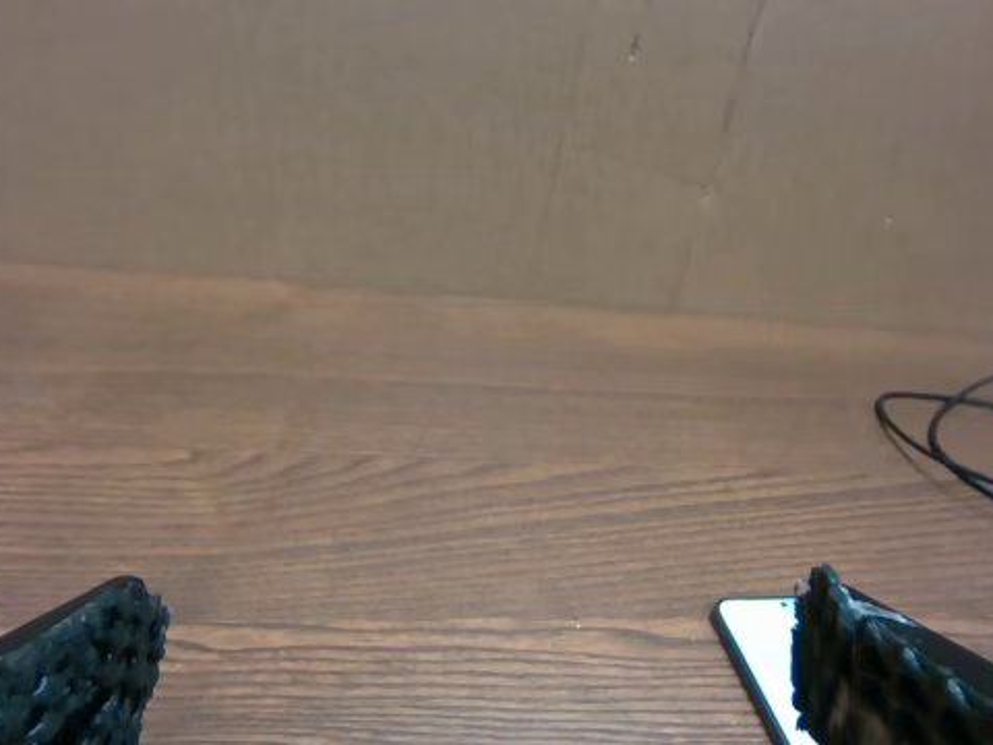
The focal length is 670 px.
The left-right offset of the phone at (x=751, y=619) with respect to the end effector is 0.13 m right.
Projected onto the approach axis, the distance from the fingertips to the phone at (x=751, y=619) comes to 0.17 m.
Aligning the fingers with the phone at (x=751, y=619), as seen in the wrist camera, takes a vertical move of 0.17 m down.
